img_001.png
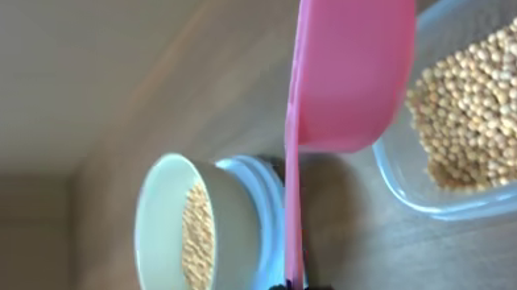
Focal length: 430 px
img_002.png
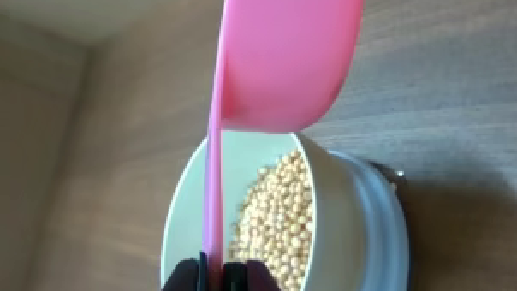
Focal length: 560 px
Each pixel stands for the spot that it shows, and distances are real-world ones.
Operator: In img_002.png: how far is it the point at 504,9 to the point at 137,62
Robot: 0.633 metres.
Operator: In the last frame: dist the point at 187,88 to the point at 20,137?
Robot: 0.482 metres.
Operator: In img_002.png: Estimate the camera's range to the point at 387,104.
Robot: 0.424 metres.
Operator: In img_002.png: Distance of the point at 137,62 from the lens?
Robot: 0.884 metres.
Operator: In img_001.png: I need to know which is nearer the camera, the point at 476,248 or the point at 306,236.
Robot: The point at 476,248.
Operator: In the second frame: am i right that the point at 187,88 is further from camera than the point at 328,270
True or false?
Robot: True.
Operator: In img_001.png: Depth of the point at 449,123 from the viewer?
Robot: 0.266 metres.
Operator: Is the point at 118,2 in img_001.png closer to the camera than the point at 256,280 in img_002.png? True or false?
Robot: False.
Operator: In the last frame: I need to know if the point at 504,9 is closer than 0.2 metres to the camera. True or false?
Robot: False.
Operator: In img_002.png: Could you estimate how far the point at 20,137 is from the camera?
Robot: 1.025 metres.
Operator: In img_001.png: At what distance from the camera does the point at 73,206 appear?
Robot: 1.111 metres.
